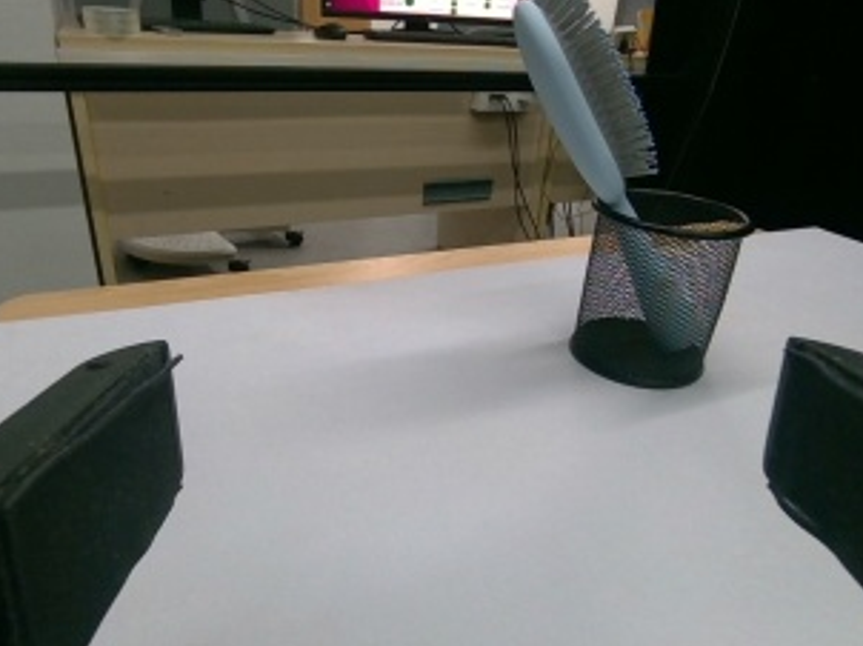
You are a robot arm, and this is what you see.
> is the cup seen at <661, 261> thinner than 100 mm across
yep
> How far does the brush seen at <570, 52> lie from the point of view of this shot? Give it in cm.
It's 30.6 cm away.
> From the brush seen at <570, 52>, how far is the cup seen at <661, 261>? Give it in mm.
roughly 119 mm
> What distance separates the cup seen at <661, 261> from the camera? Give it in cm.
Its depth is about 33.4 cm.
